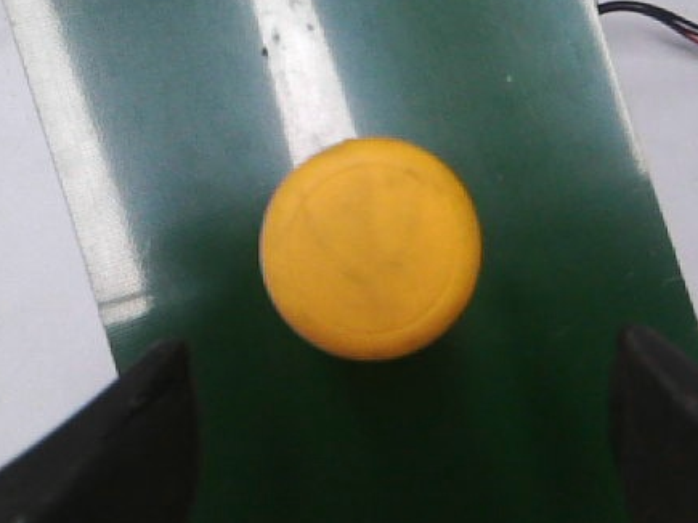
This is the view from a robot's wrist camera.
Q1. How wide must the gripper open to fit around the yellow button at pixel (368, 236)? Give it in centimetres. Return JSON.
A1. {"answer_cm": 3.9}

